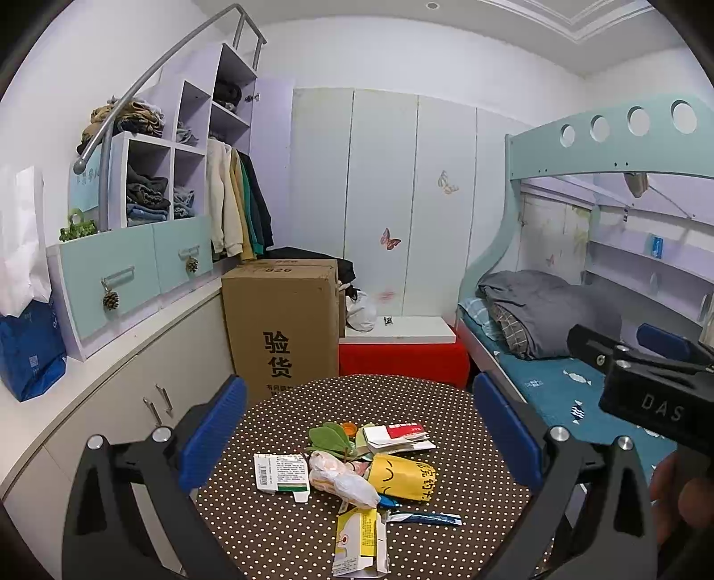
Prompt: How far off is the point at (x=453, y=213) from whoever took this picture, in mm? A rough figure will do. Leave out the unit.
Response: 1612

Prompt: How far back from the lens is the point at (x=558, y=139), in mm? A rough figure will do. Leave out the unit.
Response: 913

Prompt: Give me the depth of the point at (x=170, y=127). Give it in mm. A rough figure will do. Leave out the unit.
Response: 677

Prompt: Using depth, how far is the point at (x=453, y=213) from the point at (x=558, y=139), in mm? A rough figure will do. Leave out the unit.
Response: 836

Prompt: how much further is the point at (x=219, y=251) than the point at (x=394, y=391) from the cam
Give it in mm. A rough figure will do. Leave out the unit.
Response: 526

